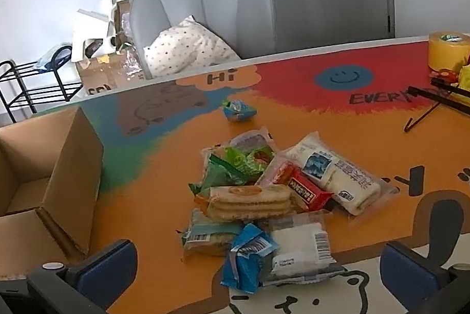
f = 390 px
Does the yellow tape roll sit sideways between the blue packet at (251, 246) and the image's right edge?
A. no
B. yes
=> B.
If someone said the blue packet at (251, 246) is to the right of the yellow tape roll in this photo, would they be wrong?
A. no
B. yes
=> B.
In the OpenGL convention, where the camera looks down the negative z axis, which object has the more negative z value, the blue packet at (251, 246) or the yellow tape roll?
A. the yellow tape roll
B. the blue packet
=> A.
